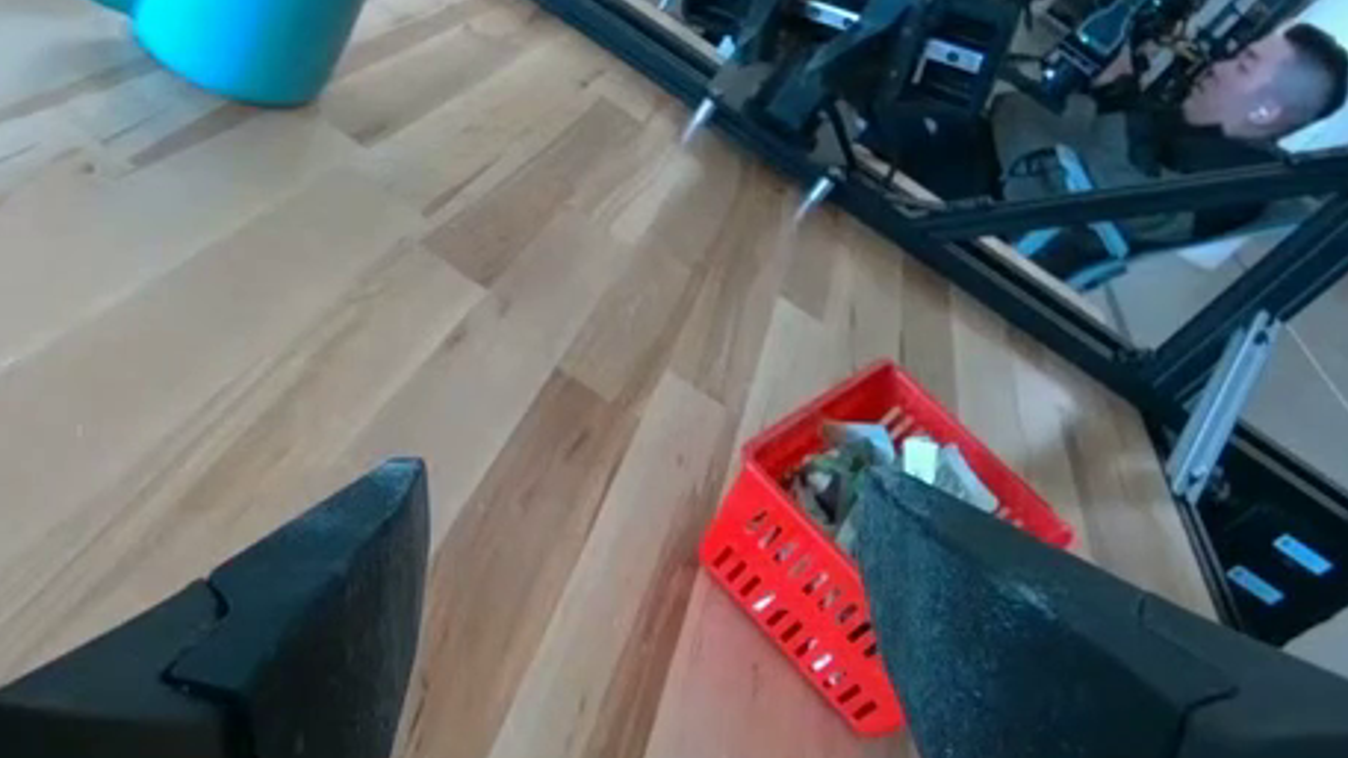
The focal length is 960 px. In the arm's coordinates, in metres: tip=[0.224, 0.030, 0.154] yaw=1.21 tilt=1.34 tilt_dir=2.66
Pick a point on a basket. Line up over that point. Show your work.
Basket: at (777, 561)
Where the gripper would land: below the image
Offset right in the image ≈ 0.139 m
Offset up in the image ≈ 0.158 m
Image right, in the arm's axes = (cos(yaw), sin(yaw)) = (cos(1.21), sin(1.21)) = (0.353, 0.936)
Image up, in the arm's axes = (-sin(yaw), cos(yaw)) = (-0.936, 0.353)
Move = offset right * image right + offset up * image up = 0.139 * (0.353, 0.936) + 0.158 * (-0.936, 0.353) = (-0.099, 0.186) m
New position = tip + move = (0.224, 0.030) + (-0.099, 0.186) = (0.125, 0.216) m
Distance to move = sqrt((-0.099)^2 + 0.186^2) = 0.211 m
Already lined up (within 0.02 m)? 0.211 >= 0.02, so no
